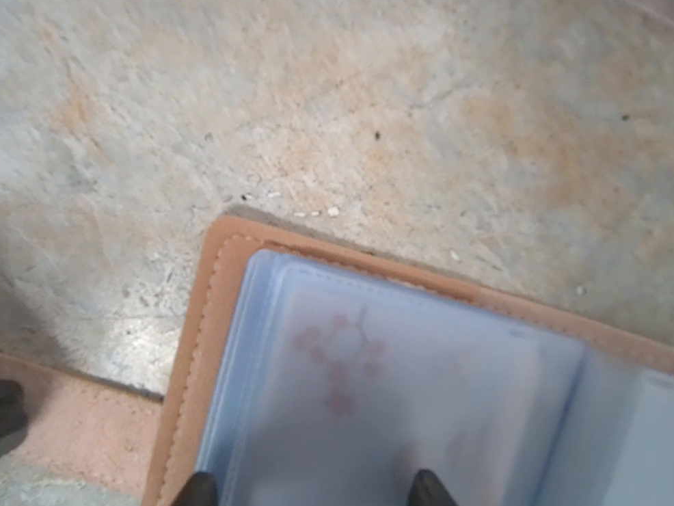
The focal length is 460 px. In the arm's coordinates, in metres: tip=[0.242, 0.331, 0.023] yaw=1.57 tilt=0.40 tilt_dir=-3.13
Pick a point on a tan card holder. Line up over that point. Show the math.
Tan card holder: pixel (184, 405)
Spot straight below the gripper: (311, 490)
Gap right in the image: about -0.028 m
Gap up in the image: about 0.013 m
Image right, in the arm's axes = (cos(yaw), sin(yaw)) = (cos(1.57), sin(1.57)) = (0.001, 1.000)
Image up, in the arm's axes = (-sin(yaw), cos(yaw)) = (-1.000, 0.001)
Move = gap right * image right + gap up * image up = -0.028 * (0.001, 1.000) + 0.013 * (-1.000, 0.001) = (-0.013, -0.028) m
Target = tip + move = (0.242, 0.331) + (-0.013, -0.028) = (0.229, 0.303) m
Distance to move = sqrt((-0.013)^2 + (-0.028)^2) = 0.031 m
Lined up to begin with (within 0.02 m)? 0.031 >= 0.02, so no
